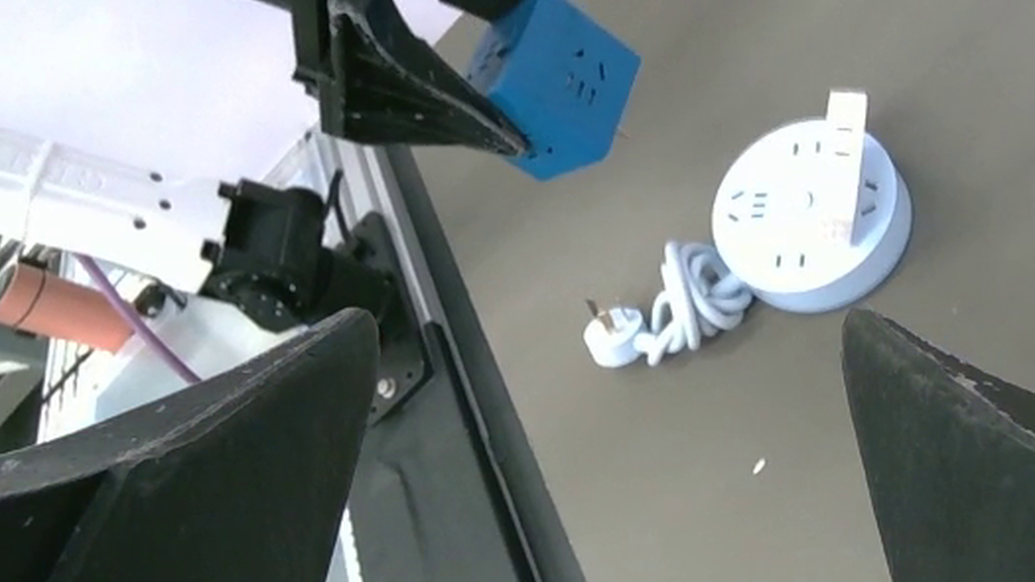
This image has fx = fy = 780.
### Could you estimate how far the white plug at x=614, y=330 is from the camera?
Approximately 446 millimeters.

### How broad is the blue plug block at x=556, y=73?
Approximately 76 millimeters.

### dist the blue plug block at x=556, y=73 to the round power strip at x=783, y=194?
Approximately 145 millimeters.

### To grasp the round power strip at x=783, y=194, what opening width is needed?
Approximately 97 millimeters.

